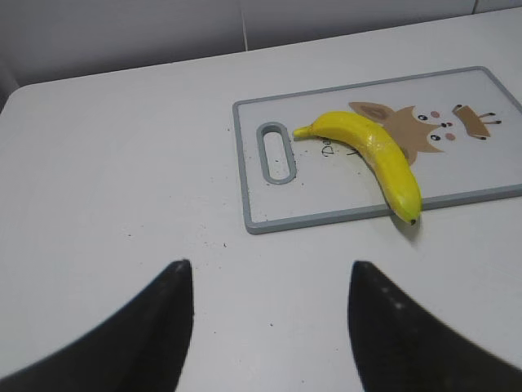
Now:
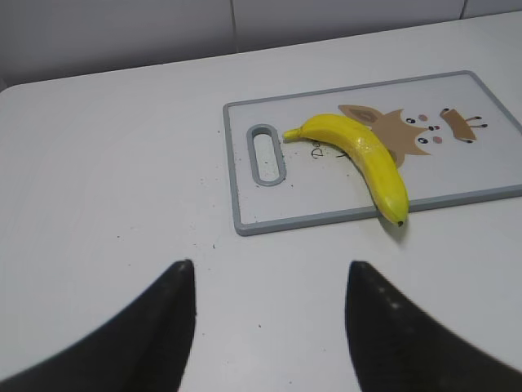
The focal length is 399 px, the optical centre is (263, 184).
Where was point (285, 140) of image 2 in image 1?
[295, 138]
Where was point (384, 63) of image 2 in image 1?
[395, 59]
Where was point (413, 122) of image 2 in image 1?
[425, 118]
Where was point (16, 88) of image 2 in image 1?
[28, 88]
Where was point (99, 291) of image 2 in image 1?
[112, 290]
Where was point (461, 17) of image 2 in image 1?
[473, 12]
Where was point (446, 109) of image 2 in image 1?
[459, 106]
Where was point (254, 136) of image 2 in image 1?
[263, 134]
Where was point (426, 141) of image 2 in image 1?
[438, 138]
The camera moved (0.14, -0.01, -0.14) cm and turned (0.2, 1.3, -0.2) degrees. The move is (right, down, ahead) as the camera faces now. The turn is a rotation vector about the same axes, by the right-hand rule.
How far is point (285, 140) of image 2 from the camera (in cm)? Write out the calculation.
Same point in image 1: (295, 138)
Lens distortion: small
Without the rotation = (295, 138) rotated by (-0.2, -1.3, 0.2) degrees = (286, 140)
Disparity in x = 286 - 285 = 1 px, too small to triangulate
Estimated depth ≈ 51.8 cm
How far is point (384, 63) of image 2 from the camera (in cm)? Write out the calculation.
Same point in image 1: (395, 59)
Lens distortion: small
Without the rotation = (395, 59) rotated by (-0.2, -1.3, 0.2) degrees = (385, 62)
Disparity in x = 385 - 384 = 1 px, too small to triangulate
Estimated depth ≈ 62.3 cm
